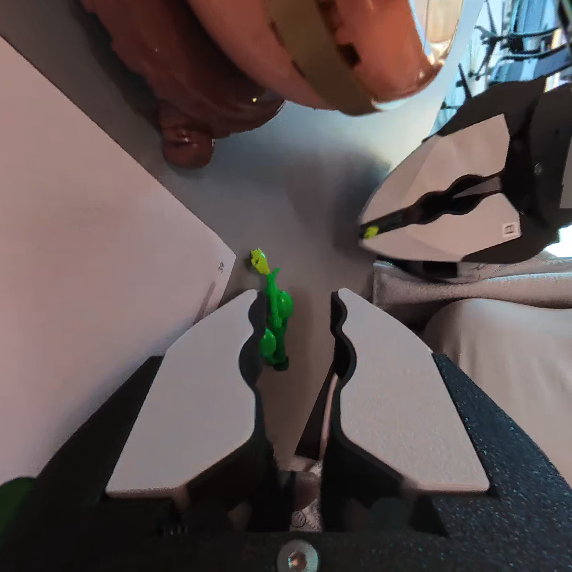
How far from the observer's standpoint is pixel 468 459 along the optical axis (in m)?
0.06

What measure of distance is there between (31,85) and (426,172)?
0.485ft

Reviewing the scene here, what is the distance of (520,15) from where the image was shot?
11.427ft

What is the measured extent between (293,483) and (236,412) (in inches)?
5.21

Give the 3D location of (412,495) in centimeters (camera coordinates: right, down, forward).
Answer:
(2.2, 3.7, 5.8)

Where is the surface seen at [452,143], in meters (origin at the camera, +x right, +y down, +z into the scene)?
(0.080, -0.067, 0.172)

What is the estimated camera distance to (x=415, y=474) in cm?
6.1

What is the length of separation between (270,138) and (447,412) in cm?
12.3

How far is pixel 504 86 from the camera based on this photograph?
18.1 centimetres

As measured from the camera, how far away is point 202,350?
0.312 ft

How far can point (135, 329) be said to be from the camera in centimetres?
10.4

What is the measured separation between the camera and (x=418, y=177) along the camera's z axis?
0.17 metres

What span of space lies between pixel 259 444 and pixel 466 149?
6.74 inches

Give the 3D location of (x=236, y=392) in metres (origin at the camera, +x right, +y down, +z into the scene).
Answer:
(-0.011, 0.025, 0.081)

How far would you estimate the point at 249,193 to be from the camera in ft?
0.46

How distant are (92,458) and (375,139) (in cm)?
23.6

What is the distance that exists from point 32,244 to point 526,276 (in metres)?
0.35

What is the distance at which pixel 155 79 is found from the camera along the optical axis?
0.273ft
